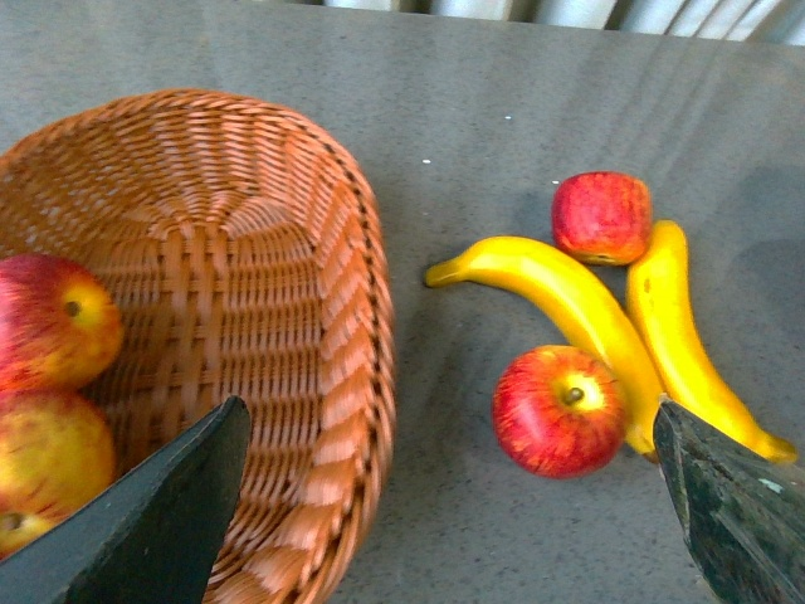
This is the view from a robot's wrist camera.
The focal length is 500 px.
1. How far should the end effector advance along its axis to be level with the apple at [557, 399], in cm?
Approx. 12.1cm
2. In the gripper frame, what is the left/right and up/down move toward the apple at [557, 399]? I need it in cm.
7.1cm to the right; 9.8cm down
